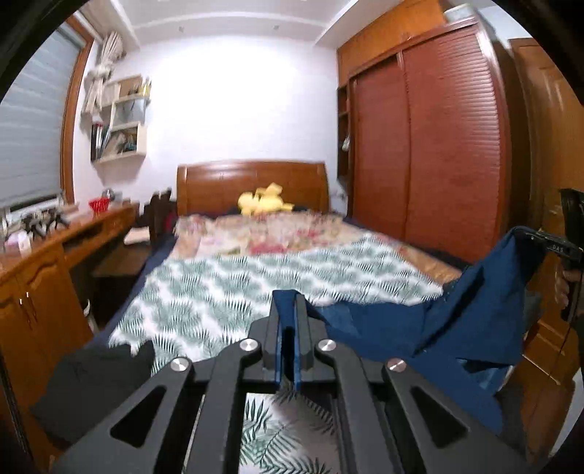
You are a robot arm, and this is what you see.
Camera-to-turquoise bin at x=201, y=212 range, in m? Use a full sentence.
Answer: I'd need a view that shows the turquoise bin, and this one doesn't.
